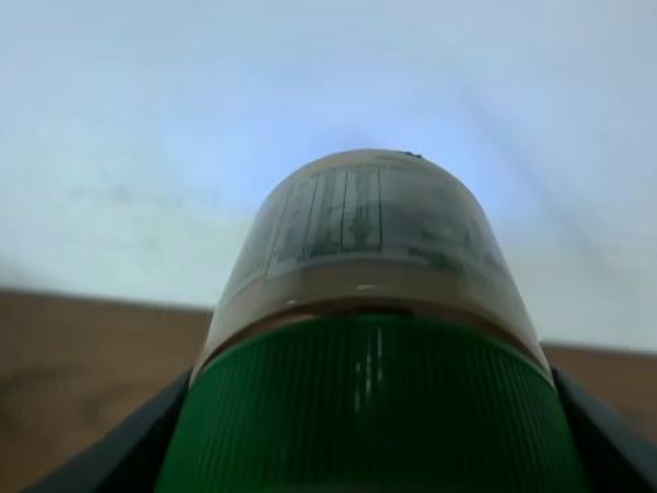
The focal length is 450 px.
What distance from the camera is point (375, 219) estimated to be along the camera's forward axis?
0.272 feet

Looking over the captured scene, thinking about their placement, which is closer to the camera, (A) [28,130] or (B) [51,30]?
(B) [51,30]

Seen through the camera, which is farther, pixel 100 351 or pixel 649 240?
pixel 100 351

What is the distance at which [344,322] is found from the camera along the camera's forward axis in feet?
0.21

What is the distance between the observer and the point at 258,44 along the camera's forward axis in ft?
0.78

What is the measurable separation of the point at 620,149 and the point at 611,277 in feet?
0.43

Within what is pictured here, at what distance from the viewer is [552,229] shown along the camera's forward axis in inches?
12.50

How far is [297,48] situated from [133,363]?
31.2cm

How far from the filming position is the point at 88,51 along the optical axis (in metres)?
0.26

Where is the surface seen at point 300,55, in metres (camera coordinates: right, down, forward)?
(-0.015, -0.103, 0.240)

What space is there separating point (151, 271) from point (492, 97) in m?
0.32

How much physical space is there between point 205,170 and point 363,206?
0.24m

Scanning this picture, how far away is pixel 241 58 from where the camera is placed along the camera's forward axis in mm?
245

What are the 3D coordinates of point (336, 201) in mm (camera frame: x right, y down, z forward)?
(2, -9, 89)

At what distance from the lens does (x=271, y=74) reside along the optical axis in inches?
9.82

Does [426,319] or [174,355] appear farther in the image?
[174,355]

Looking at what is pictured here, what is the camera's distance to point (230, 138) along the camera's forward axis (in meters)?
0.29
